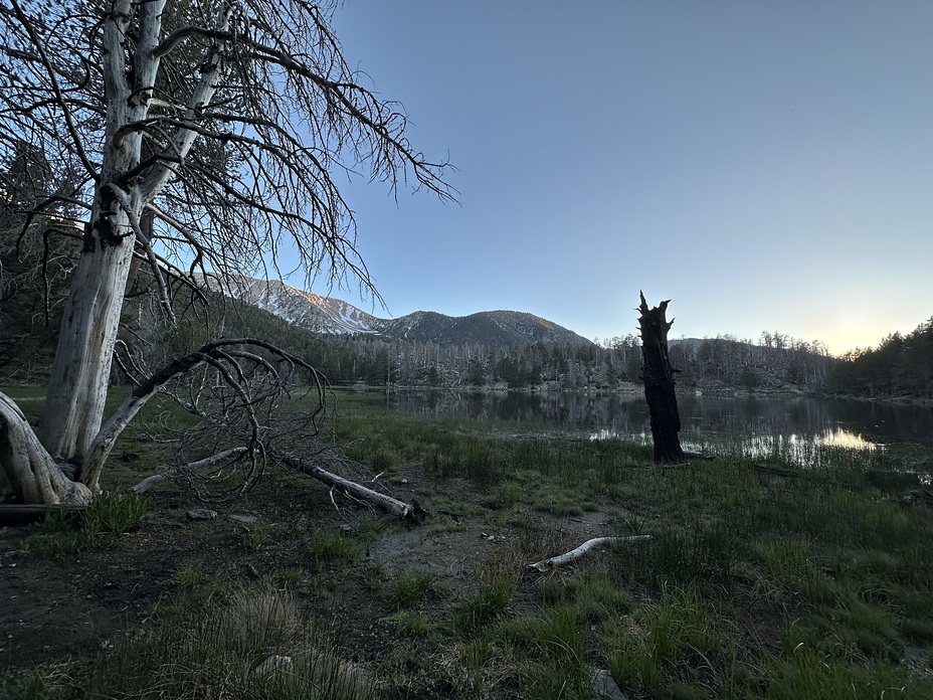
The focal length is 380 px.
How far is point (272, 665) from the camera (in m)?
1.967
